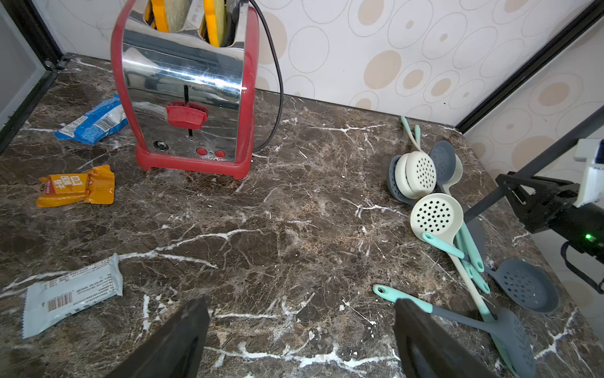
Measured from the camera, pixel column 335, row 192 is 45.0 cm away.
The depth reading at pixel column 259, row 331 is 28.9 cm.
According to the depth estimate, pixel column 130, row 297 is 26.9 cm from the camera.
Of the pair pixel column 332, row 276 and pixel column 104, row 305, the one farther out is pixel column 332, row 276.
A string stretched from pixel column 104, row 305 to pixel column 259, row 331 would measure 19.3 cm.
